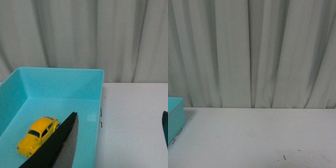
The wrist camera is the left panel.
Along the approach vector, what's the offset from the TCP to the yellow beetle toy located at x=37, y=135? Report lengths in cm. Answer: 17.1
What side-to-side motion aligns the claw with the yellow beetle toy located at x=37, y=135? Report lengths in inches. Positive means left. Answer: 5.5
